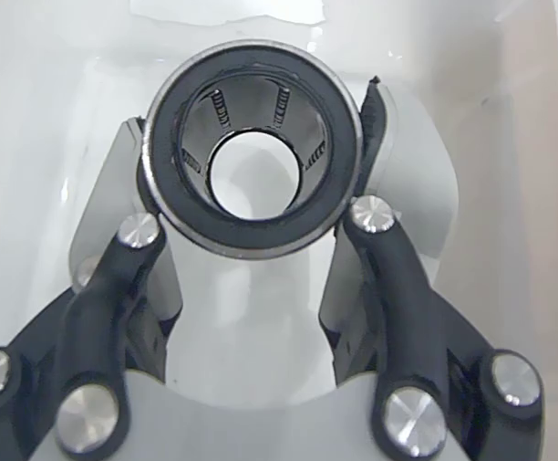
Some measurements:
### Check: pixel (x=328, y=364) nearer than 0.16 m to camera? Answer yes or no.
No

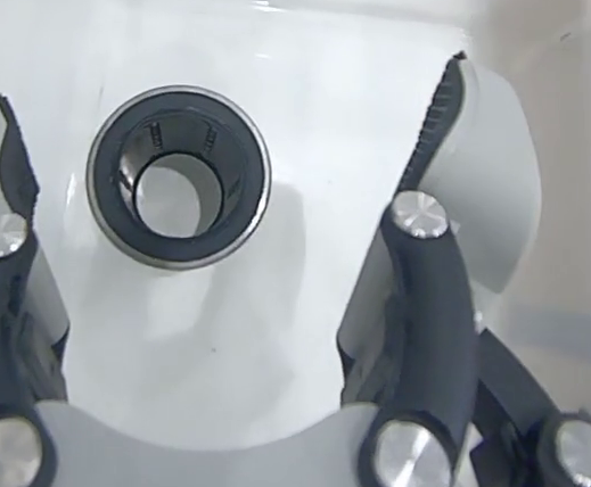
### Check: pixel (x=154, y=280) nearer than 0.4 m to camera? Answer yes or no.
Yes

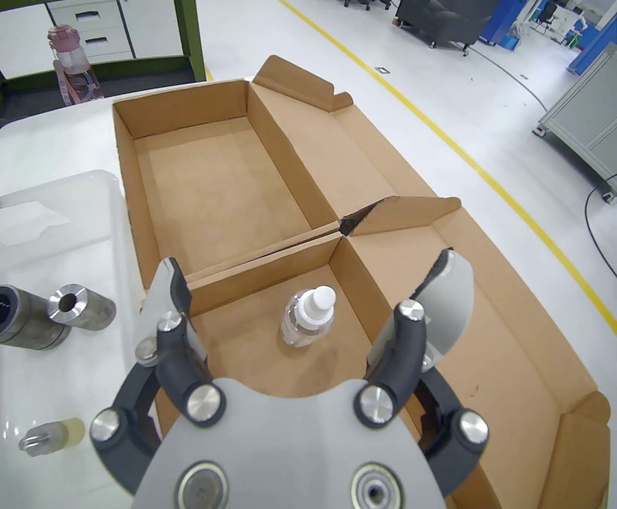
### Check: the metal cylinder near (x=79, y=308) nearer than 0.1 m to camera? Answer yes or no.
No

